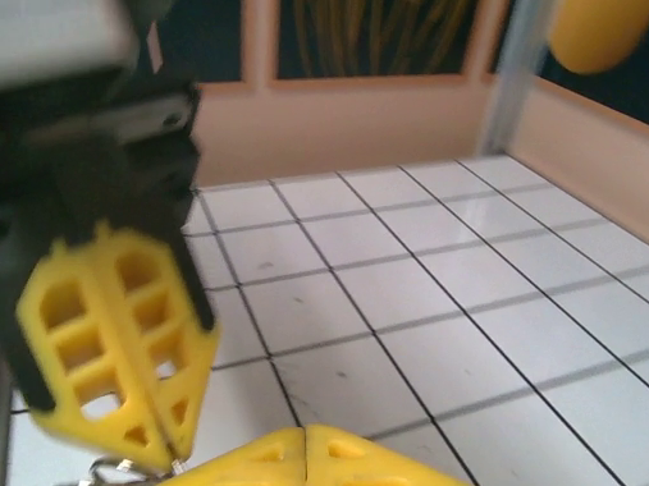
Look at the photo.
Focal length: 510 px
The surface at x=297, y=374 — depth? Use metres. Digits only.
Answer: 0.411
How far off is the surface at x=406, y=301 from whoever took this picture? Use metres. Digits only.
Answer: 0.505
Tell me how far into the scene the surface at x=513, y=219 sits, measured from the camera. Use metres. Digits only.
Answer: 0.663
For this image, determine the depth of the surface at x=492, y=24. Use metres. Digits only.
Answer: 0.783
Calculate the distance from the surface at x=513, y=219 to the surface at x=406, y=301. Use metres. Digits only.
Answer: 0.242
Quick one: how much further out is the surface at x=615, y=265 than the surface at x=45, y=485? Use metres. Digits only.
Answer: 0.287
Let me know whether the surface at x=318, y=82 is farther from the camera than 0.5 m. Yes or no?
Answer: yes
